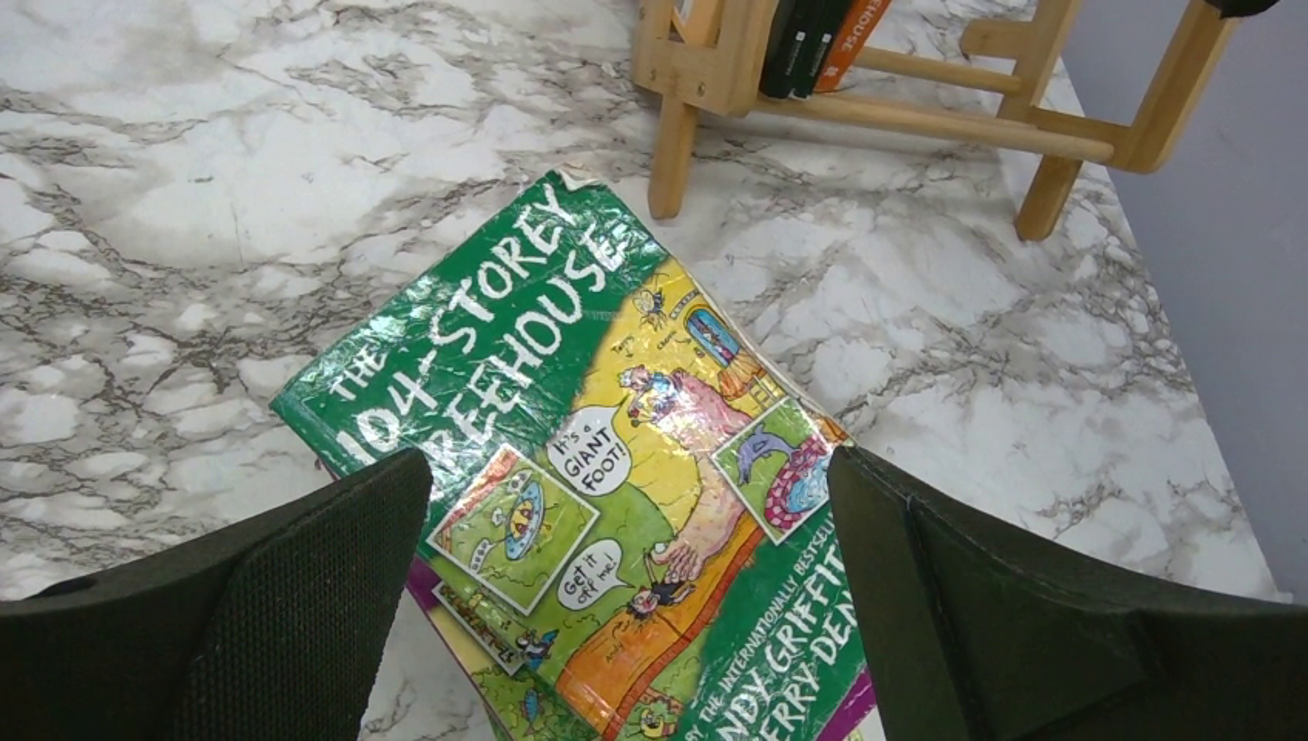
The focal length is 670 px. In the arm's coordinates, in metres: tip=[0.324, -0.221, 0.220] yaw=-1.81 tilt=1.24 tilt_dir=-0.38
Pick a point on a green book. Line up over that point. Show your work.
Green book: at (628, 536)
Going straight down, the gripper lands at: (549, 507)
Offset right in the image ≈ 0.026 m
Offset up in the image ≈ -0.008 m
Image right, in the arm's axes = (cos(yaw), sin(yaw)) = (cos(-1.81), sin(-1.81)) = (-0.237, -0.972)
Image up, in the arm's axes = (-sin(yaw), cos(yaw)) = (0.972, -0.237)
Move = offset right × image right + offset up × image up = 0.026 × (-0.237, -0.972) + (-0.008) × (0.972, -0.237) = (-0.014, -0.023) m
Target = tip + move = (0.324, -0.221) + (-0.014, -0.023) = (0.310, -0.244) m
Distance to move = √((-0.014)² + (-0.023)²) = 0.027 m
Lined up before moving (within 0.02 m)? 0.027 ≥ 0.02, so no
